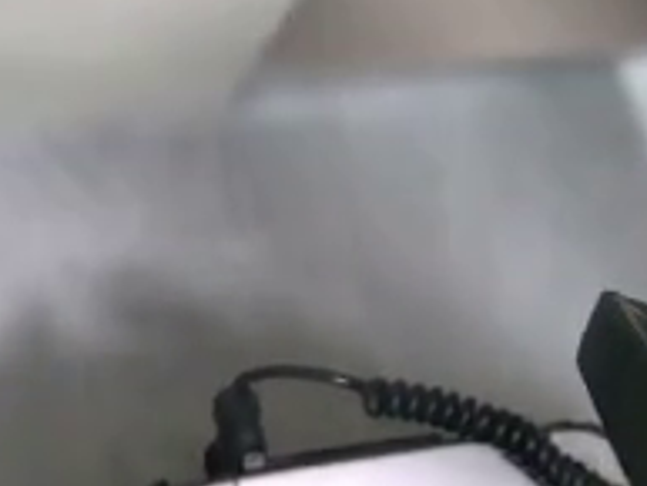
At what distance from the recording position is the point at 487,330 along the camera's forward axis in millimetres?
893

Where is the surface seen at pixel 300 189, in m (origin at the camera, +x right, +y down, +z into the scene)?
(-0.022, -0.040, 0.863)

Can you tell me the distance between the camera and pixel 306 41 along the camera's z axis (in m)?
0.761

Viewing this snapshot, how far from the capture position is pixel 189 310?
31.96 inches

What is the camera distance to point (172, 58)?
61.7 cm

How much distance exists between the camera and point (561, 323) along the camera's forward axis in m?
0.915

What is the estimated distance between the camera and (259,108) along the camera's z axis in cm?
86.9

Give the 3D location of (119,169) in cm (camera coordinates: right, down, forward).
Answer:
(-15.4, -5.6, 81.5)

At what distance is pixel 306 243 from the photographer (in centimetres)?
85.6

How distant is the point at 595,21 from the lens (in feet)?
2.754

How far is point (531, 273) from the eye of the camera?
91.7 centimetres

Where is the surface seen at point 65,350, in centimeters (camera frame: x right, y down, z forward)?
(-18.7, 7.6, 77.2)
